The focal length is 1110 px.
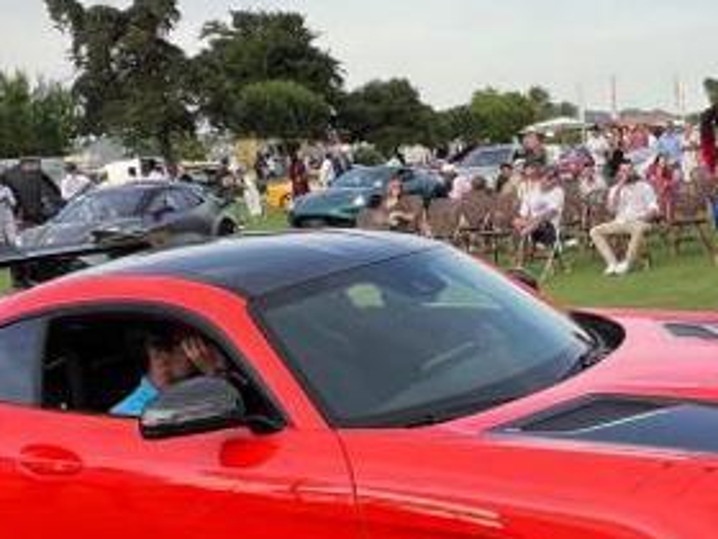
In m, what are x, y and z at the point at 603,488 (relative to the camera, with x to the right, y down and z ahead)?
(0.54, 0.48, 2.38)

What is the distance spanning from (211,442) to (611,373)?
1.10m

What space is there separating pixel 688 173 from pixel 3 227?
40.3ft

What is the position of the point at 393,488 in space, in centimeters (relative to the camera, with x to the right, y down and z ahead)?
(9, 53, 266)

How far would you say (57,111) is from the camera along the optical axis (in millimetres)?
75106

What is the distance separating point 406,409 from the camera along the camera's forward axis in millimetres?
2900

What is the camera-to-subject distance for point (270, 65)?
253ft

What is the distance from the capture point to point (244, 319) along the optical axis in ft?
10.4

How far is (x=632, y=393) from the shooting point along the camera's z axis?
283 centimetres

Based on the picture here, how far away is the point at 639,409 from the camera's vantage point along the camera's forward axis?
2.72m

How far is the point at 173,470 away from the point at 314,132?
70.7 m

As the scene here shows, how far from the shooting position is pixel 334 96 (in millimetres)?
81046

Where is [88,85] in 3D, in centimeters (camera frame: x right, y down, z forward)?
(-1693, -1160, 7940)

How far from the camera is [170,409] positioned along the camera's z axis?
2.89 metres

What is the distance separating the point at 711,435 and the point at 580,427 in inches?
12.8

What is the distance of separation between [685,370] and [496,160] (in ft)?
107

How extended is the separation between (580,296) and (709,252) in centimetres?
293

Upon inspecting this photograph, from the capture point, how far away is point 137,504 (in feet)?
10.3
